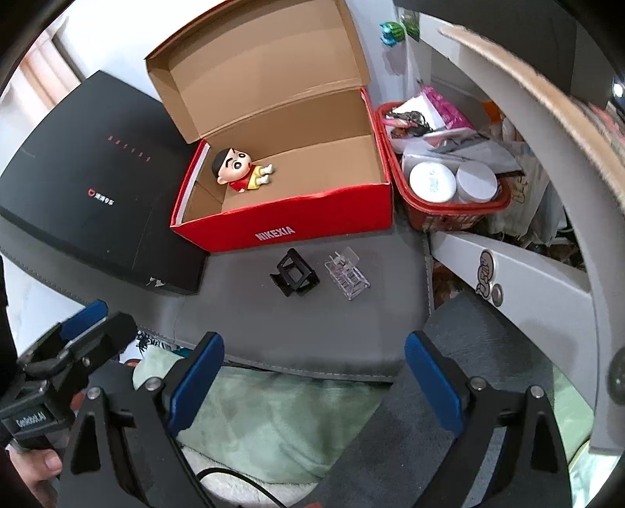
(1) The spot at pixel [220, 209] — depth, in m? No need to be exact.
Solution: 0.44
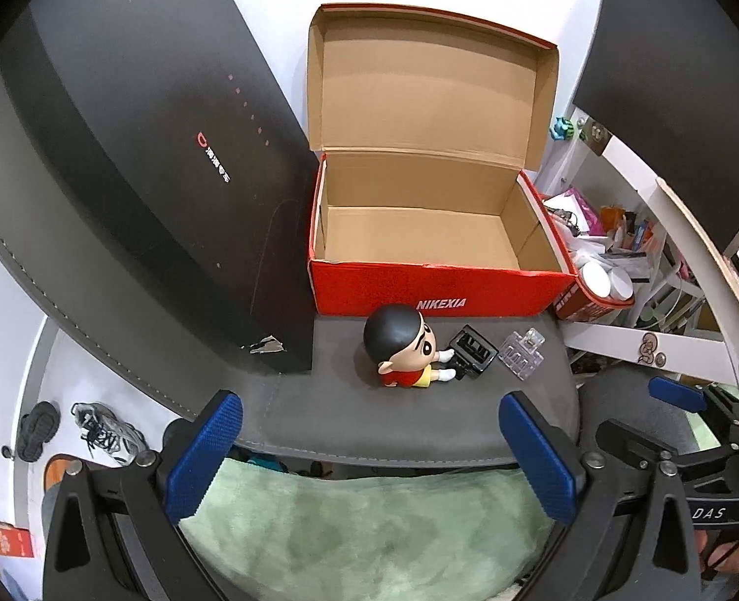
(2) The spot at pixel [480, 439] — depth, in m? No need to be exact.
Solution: 0.29
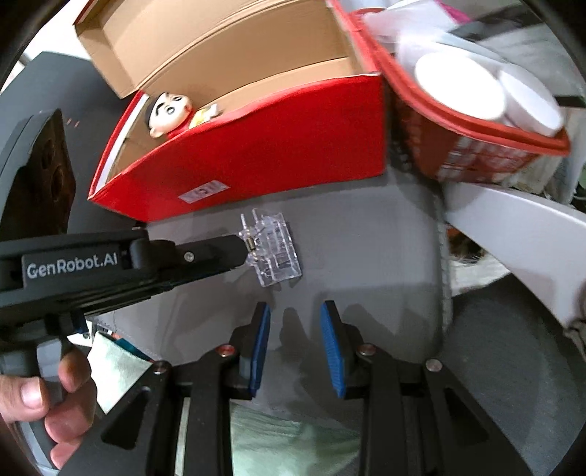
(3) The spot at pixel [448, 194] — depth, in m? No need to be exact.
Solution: 0.16
